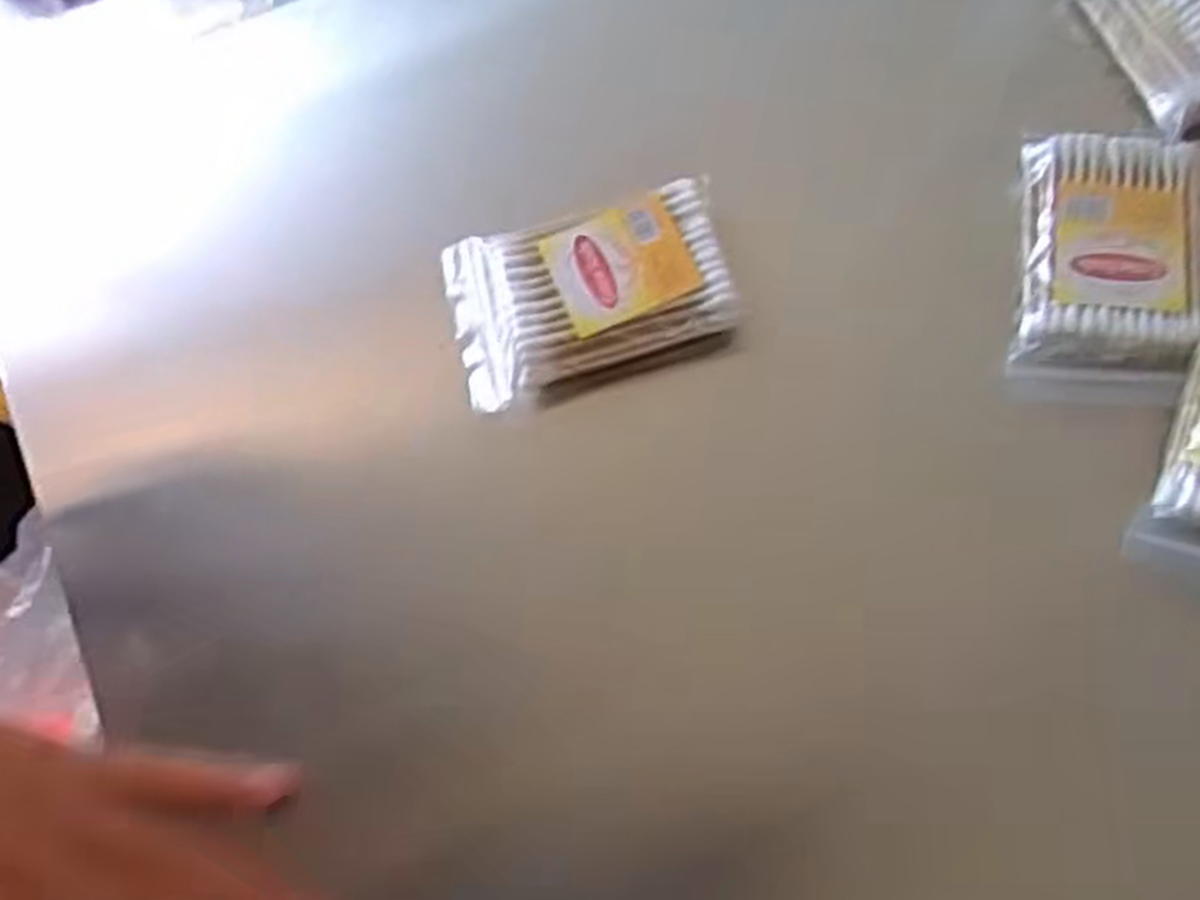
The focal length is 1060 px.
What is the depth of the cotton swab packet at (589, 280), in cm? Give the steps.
Opposite edges: (453, 335), (725, 257)
Real size ≈ 9.3 cm
Size in the image = sqrt((725 - 453)^2 + (335 - 257)^2) = 283 px
Distance = focal length * real size / size in the image = 1060 * 9.3 / 283 = 34.8 cm
